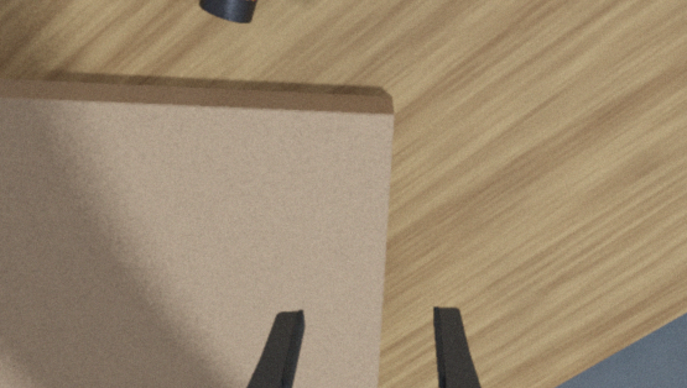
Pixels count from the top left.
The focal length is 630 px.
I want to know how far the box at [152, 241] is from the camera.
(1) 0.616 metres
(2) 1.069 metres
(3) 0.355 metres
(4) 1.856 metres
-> 3
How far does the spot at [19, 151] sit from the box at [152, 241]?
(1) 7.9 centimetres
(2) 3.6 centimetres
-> 1
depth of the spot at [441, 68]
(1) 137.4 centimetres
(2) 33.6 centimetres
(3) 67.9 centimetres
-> 2
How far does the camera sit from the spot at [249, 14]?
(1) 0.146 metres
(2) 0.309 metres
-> 2
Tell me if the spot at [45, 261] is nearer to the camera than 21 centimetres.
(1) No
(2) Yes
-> 1
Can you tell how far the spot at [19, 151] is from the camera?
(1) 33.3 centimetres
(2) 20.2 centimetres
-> 1
